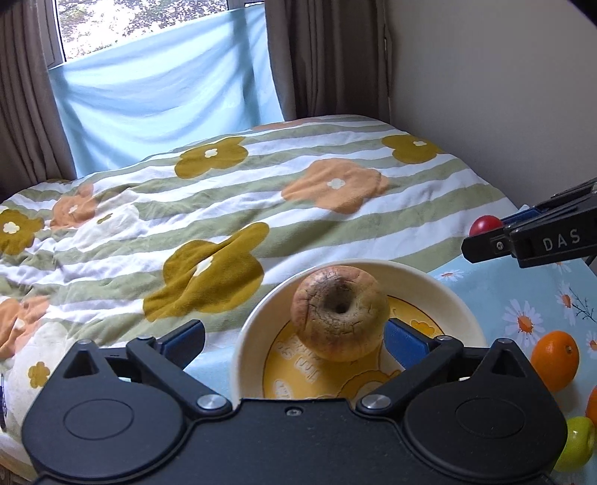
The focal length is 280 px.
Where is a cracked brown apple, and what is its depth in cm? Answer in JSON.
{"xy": [340, 309], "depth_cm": 18.3}
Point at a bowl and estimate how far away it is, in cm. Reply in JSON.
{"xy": [270, 354], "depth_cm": 21.7}
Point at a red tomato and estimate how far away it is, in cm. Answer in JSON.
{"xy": [485, 223], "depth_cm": 16.1}
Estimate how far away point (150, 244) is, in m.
0.64
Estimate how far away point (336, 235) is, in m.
0.59
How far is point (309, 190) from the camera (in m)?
0.71
